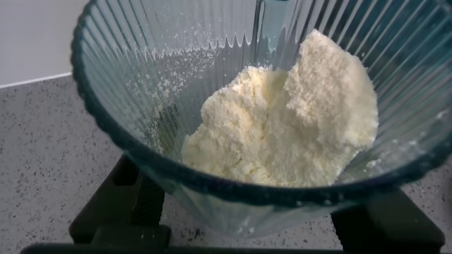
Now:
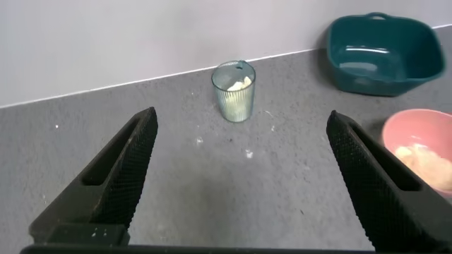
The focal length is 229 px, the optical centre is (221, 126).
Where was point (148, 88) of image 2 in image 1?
[10, 106]
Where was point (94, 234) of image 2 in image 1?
on the gripper
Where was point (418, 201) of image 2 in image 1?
on the gripper
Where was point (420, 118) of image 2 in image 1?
out of view
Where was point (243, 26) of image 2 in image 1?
out of view
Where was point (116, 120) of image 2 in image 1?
out of view
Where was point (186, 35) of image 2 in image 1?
out of view
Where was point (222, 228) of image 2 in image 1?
out of view
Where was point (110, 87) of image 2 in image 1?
out of view
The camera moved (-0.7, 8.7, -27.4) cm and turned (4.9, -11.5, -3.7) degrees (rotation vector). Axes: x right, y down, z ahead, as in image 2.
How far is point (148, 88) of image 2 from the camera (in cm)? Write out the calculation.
In image 1: (10, 106)
Lens distortion: small
With the camera's turn undone = (10, 106) rotated by (-4.9, 11.5, 3.7) degrees = (84, 117)
Shift in x = 84 - 148 = -64 px
Pixels from centre = 84 - 221 = -137 px
Depth = (focal length × move right - pixels from centre × move ahead) / shift = (229 × (-0.7) - (-137) × (-27.4)) / (-64) = (-160.3 - 3753.8) / (-64) = -3914.1 / (-64) = 61.2 cm
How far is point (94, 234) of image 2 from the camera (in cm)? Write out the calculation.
In image 1: it moves with the camera, so can't triangulate
Depth by eye ≈ 5.9 cm
